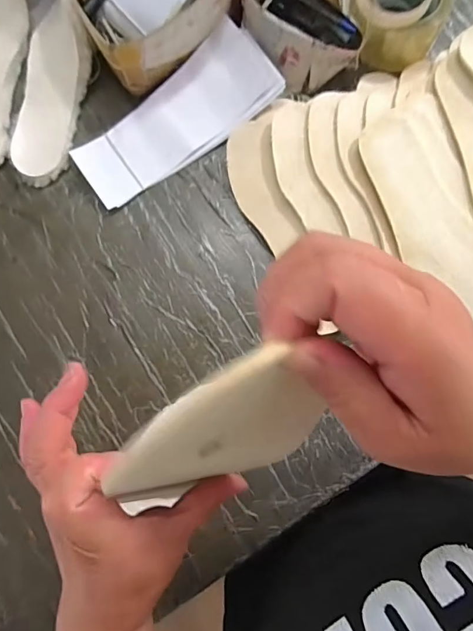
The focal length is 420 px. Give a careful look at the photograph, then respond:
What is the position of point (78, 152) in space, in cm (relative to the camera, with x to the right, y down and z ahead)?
(-19.9, -20.4, 54.1)

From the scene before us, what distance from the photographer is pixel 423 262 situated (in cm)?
46.0

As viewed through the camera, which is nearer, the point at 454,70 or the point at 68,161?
the point at 454,70

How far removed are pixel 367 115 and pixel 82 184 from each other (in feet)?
1.18

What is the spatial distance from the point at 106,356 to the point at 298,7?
1.570 ft

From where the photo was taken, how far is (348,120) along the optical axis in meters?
0.50

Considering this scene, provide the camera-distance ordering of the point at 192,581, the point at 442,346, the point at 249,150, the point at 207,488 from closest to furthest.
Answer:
the point at 442,346 < the point at 207,488 < the point at 192,581 < the point at 249,150

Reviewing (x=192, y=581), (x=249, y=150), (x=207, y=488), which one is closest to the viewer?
(x=207, y=488)

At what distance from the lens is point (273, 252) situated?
51.5 centimetres

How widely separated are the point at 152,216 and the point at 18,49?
0.28 m

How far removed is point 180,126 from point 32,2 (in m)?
0.26

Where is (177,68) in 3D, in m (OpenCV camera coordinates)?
(-0.074, -0.311, 0.541)

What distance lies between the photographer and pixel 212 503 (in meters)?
0.26

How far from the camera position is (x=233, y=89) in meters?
0.53

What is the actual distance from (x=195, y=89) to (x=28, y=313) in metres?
0.35

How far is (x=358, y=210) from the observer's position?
48.7 centimetres

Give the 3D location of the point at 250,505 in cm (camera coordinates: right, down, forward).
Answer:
(1.6, 21.5, 47.6)

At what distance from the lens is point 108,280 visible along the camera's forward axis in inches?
20.97

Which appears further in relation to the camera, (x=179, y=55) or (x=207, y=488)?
(x=179, y=55)

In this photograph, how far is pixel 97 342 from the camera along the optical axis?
52.2cm

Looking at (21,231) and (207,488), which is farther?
(21,231)

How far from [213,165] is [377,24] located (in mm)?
241

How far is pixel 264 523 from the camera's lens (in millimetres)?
472
